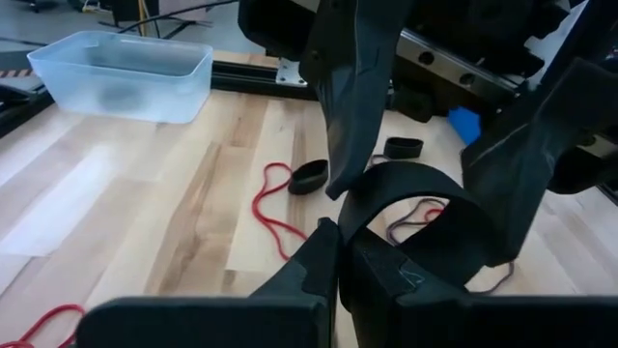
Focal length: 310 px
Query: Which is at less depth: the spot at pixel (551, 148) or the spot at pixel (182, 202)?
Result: The spot at pixel (551, 148)
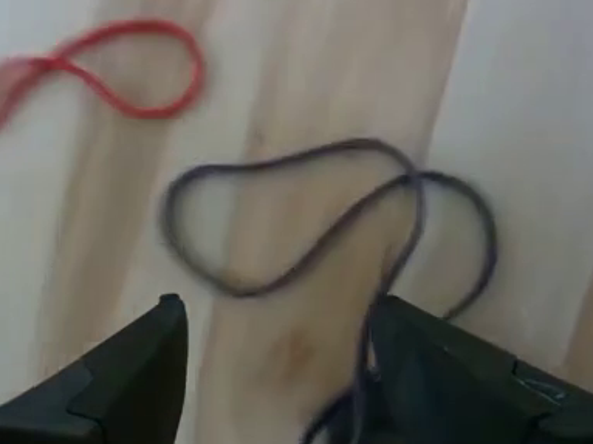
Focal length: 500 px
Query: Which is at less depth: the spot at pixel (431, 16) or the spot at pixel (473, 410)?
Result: The spot at pixel (473, 410)
